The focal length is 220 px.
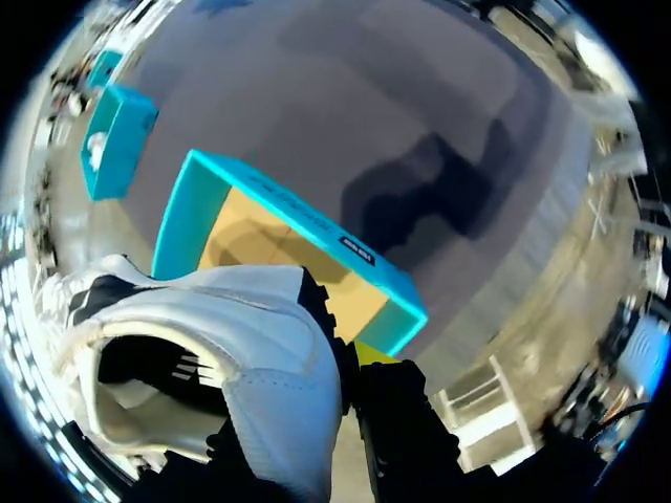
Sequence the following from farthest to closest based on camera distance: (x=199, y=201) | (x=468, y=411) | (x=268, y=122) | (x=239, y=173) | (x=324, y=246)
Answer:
(x=468, y=411), (x=268, y=122), (x=199, y=201), (x=239, y=173), (x=324, y=246)

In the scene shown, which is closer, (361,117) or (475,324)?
(361,117)

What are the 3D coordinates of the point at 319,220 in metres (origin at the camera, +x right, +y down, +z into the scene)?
(-0.020, -0.050, 0.303)

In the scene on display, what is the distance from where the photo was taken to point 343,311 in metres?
0.39

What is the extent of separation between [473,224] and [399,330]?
219 mm

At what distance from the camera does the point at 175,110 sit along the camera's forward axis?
1.191 feet

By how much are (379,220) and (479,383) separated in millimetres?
1585

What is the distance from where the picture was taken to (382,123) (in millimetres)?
308

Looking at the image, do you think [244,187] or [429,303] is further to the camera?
[429,303]

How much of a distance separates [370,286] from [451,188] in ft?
0.70

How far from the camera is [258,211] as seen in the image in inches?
14.69

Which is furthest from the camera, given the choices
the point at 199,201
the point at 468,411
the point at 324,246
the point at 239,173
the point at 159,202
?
the point at 468,411

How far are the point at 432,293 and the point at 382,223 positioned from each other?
15.0 cm

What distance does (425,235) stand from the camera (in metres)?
0.34

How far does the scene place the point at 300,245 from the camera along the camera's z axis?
14.69 inches

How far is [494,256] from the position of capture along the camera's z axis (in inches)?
12.59

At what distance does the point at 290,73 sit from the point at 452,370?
68.0cm

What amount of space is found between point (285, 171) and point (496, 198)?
370 millimetres

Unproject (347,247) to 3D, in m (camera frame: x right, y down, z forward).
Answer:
(0.017, -0.011, 0.266)

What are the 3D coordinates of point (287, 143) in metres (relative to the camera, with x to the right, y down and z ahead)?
(-0.079, -0.196, 0.342)

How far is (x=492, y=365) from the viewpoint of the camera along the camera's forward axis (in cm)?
107.0

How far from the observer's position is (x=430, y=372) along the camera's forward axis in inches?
15.24
